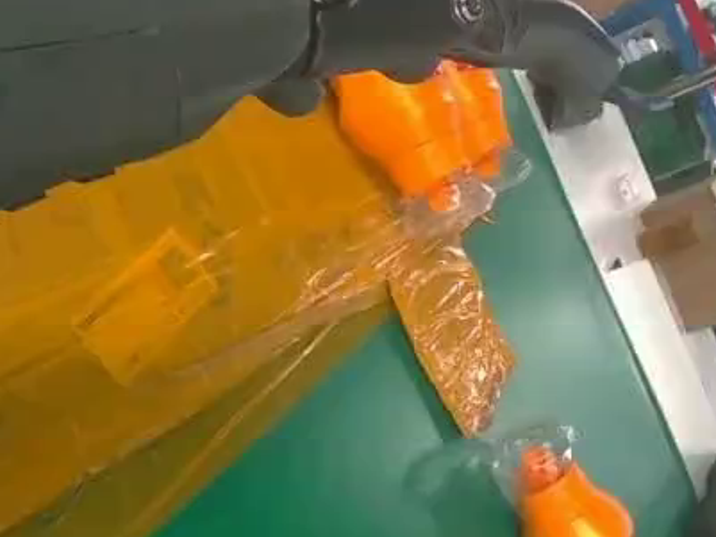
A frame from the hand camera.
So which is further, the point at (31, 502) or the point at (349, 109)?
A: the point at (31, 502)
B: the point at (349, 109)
B
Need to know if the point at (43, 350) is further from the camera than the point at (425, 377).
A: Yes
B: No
B
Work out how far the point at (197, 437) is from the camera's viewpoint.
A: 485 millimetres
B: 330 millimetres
B
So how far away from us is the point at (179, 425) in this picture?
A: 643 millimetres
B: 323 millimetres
B
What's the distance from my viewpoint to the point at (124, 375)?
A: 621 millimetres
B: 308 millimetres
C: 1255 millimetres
B
